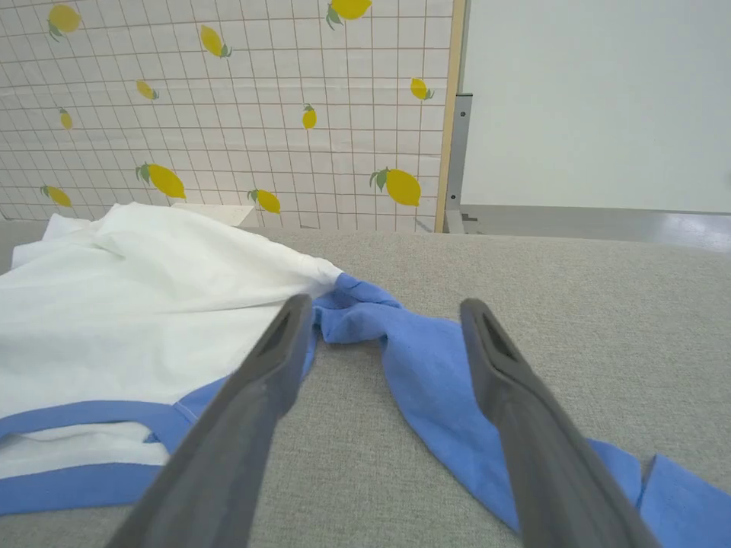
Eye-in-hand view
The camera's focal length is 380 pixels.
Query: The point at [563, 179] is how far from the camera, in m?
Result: About 0.988 m from the camera.
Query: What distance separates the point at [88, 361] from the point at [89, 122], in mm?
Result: It comes to 890 mm.
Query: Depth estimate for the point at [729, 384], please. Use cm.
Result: The camera is 22.6 cm from the point at [729, 384].
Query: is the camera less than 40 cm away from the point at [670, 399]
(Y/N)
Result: Y
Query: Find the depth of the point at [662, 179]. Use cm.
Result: I'd estimate 95.4 cm.
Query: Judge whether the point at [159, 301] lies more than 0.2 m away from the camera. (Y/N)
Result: Y
